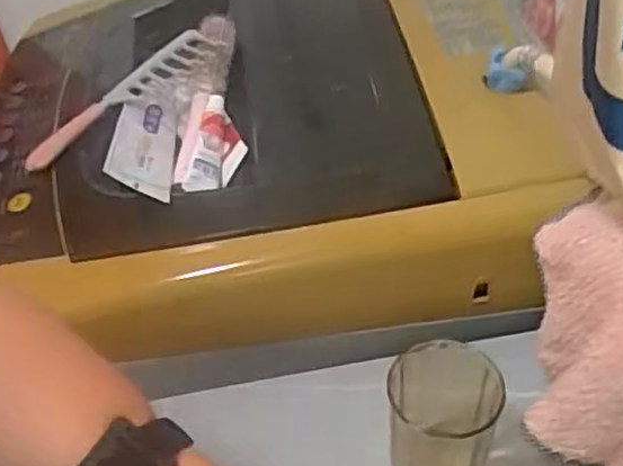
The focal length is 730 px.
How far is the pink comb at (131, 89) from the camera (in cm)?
67.8
